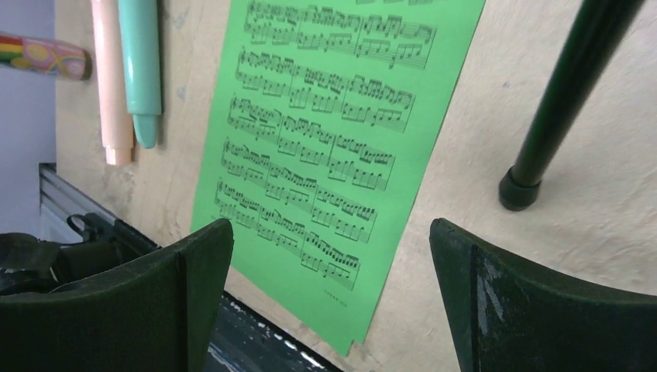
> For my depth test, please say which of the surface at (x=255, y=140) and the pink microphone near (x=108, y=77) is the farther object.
pink microphone near (x=108, y=77)
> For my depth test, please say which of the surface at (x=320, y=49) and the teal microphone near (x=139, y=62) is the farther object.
teal microphone near (x=139, y=62)
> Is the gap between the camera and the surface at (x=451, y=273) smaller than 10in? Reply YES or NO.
YES
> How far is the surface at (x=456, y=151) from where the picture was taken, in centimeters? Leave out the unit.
19.8
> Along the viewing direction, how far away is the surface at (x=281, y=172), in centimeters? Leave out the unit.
27.6
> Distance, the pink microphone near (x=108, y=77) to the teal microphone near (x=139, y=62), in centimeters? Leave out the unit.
5.5
